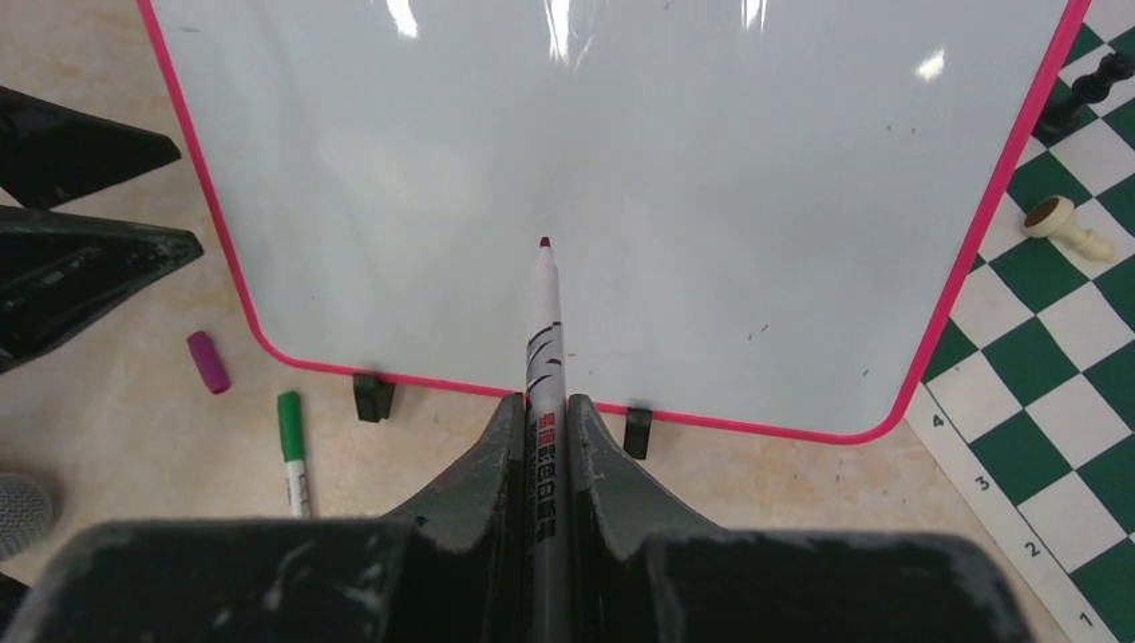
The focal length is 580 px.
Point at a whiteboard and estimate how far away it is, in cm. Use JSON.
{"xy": [746, 150], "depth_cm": 22.6}
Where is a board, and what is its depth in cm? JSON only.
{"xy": [1023, 409], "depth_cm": 30.7}
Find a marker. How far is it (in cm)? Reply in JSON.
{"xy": [289, 398], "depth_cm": 34.8}
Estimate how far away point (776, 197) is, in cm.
23.4
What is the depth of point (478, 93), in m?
0.233
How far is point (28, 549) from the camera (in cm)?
35.2
